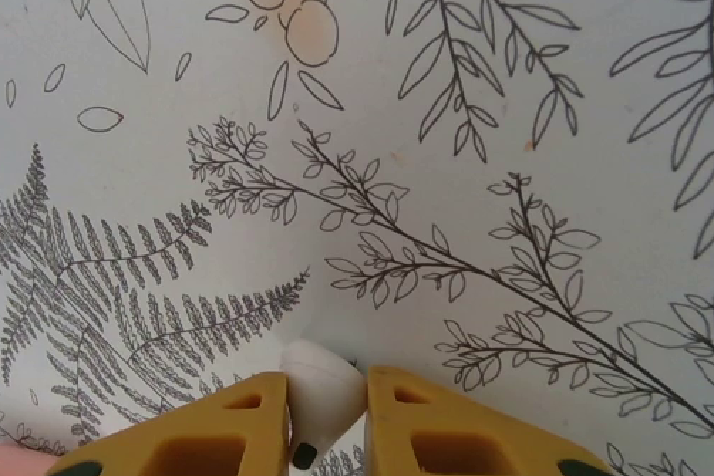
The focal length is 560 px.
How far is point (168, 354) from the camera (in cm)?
11.9
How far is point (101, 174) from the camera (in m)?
0.11
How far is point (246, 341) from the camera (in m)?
0.11
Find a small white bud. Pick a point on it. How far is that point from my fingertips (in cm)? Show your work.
Where the fingertips would meet: pixel (327, 399), depth ≈ 9.4 cm
Small white bud: pixel (320, 382), depth ≈ 9.0 cm
Forward = object depth - fingertip depth = 9.0 - 9.4 = -0.4 cm
Right of the fingertips ≈ -0.1 cm
Down from the fingertips ≈ -0.4 cm
Straight-line distance = √(forward² + right² + down²) = √((-0.4)² + (-0.1)² + (-0.4)²) = 0.6 cm
